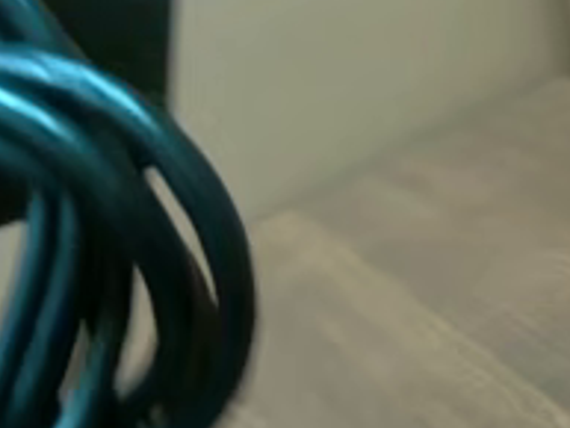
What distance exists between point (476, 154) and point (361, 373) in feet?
1.227

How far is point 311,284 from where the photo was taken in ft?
2.871

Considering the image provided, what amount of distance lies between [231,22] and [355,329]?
0.371 meters

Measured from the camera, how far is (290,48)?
1017 millimetres

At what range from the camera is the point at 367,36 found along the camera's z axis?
104.5cm

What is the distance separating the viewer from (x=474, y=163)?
99.1cm

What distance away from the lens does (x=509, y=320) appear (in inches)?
28.28

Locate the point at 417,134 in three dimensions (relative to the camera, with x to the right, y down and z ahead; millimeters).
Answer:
(158, -92, 1102)

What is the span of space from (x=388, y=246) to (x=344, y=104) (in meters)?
0.227

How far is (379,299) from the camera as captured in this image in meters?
0.812

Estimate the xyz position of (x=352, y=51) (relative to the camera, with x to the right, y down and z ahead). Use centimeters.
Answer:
(7.8, -17.7, 104.4)

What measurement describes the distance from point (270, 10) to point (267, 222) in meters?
0.222

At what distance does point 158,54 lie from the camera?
20.9 centimetres

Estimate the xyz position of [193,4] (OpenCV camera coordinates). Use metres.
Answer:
(-0.086, -0.208, 0.967)

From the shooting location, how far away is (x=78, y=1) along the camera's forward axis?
0.198m

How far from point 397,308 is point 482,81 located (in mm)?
428

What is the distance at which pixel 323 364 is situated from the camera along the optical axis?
2.472ft
